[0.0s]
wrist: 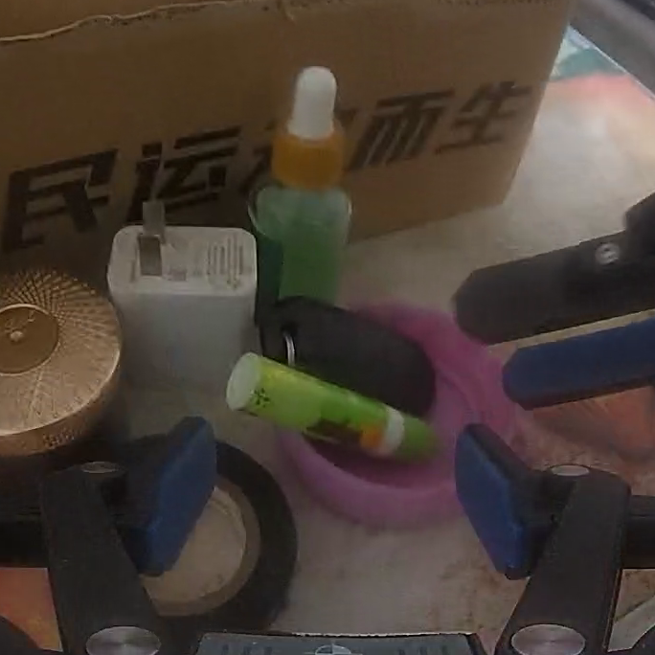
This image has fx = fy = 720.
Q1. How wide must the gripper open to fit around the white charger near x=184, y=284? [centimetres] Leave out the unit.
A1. 3.9

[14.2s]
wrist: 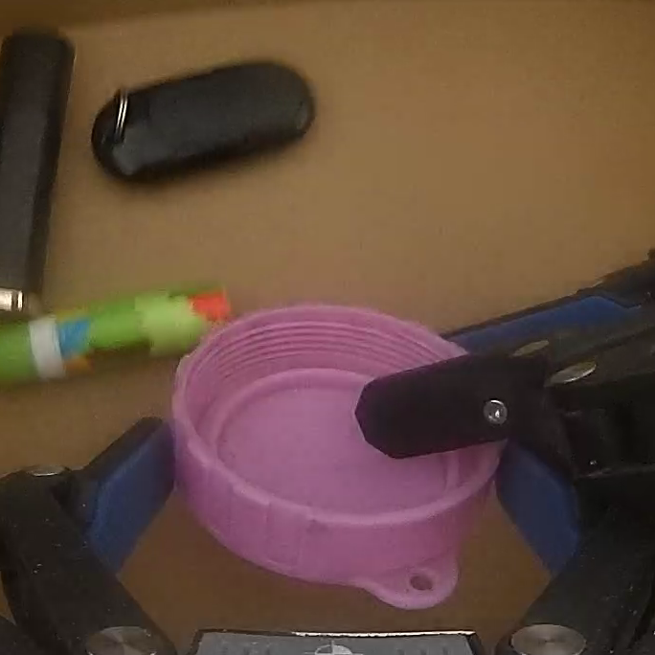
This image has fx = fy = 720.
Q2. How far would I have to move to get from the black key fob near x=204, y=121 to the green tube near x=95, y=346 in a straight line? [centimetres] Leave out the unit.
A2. 6.7

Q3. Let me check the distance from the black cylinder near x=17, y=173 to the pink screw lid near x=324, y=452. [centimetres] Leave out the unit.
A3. 9.9

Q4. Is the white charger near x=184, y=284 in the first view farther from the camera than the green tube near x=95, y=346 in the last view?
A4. Yes

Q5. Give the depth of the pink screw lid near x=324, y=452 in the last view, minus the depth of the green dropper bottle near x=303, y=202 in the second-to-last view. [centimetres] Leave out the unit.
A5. -5.4

